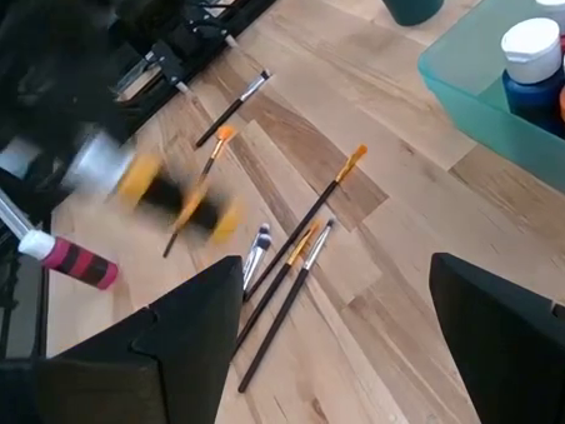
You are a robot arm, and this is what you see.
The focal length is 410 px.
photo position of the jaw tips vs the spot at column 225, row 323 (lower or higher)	Higher.
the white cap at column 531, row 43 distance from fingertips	16.9 centimeters.
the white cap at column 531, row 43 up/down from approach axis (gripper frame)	5.8 centimeters up.
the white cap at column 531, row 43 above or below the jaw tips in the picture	Above.
